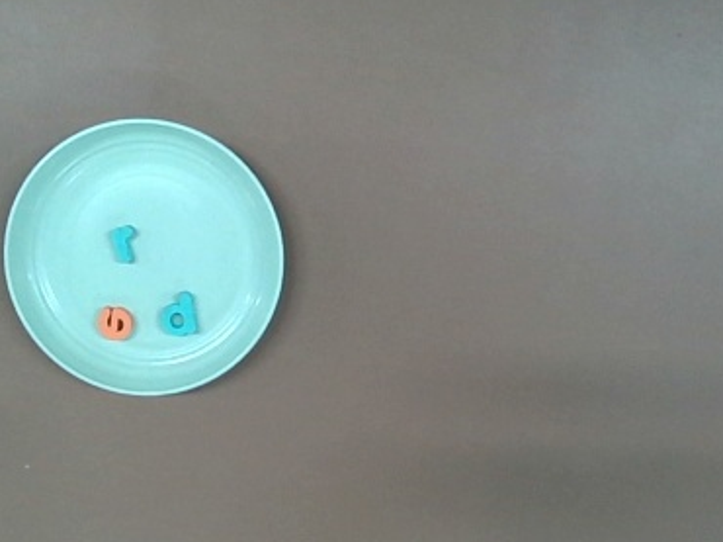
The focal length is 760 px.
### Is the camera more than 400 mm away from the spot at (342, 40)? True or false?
True

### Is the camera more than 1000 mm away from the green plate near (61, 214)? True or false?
False

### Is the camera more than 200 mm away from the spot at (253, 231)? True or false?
True

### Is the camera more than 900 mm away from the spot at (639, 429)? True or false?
False

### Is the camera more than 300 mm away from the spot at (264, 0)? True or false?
True

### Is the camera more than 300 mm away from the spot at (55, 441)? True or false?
True

